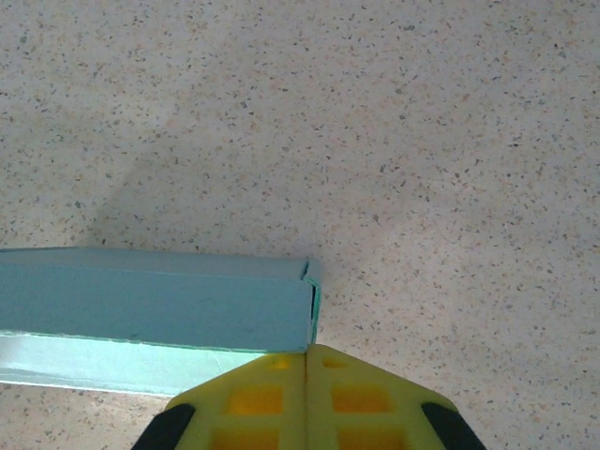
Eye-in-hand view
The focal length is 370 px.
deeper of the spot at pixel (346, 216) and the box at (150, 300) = the spot at pixel (346, 216)
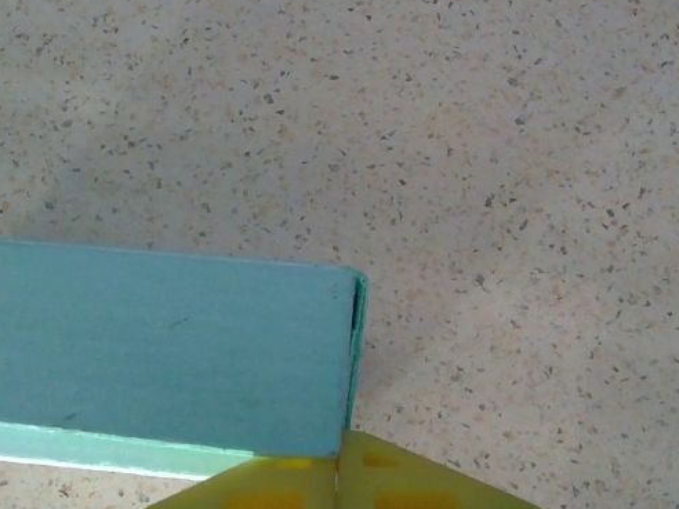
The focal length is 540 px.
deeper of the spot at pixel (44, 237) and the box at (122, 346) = the spot at pixel (44, 237)
